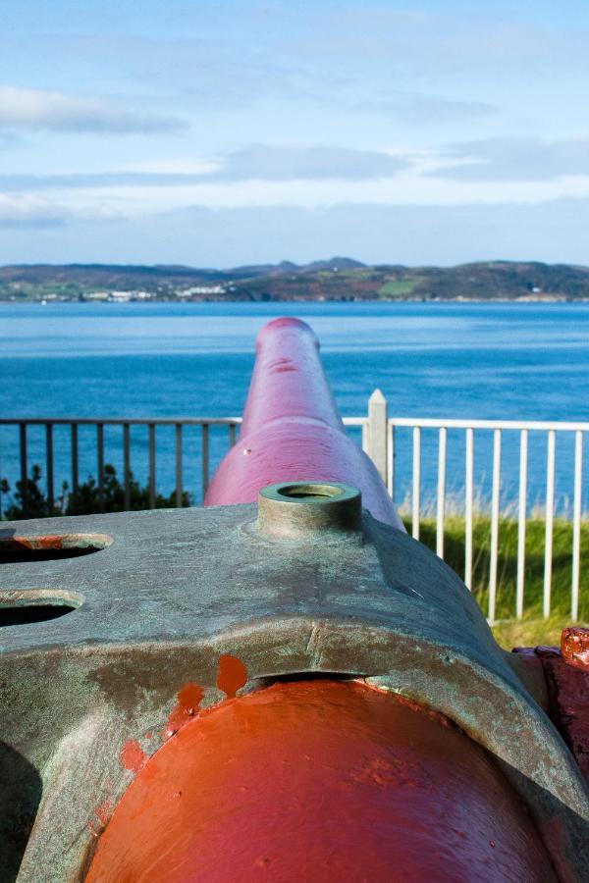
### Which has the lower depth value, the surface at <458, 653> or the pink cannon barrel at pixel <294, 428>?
the surface at <458, 653>

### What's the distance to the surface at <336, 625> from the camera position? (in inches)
104.1 in

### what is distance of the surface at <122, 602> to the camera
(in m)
2.730 m

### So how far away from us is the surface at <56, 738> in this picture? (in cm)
270.6 cm

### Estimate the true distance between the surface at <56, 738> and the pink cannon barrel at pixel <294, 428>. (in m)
1.146 m

